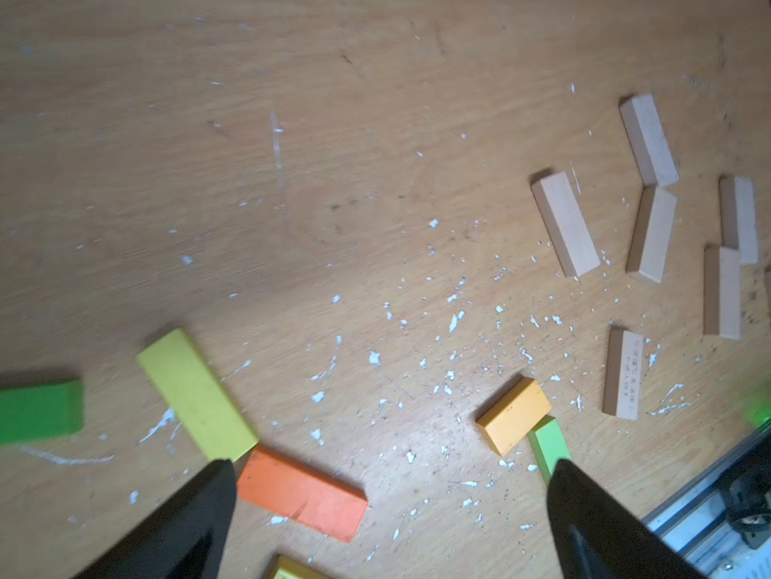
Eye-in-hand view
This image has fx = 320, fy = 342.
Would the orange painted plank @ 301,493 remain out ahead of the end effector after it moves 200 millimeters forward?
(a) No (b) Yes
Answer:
(a)
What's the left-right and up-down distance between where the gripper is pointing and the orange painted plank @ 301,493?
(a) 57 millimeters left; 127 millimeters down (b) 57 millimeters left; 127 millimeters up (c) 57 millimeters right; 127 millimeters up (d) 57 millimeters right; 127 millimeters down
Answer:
(a)
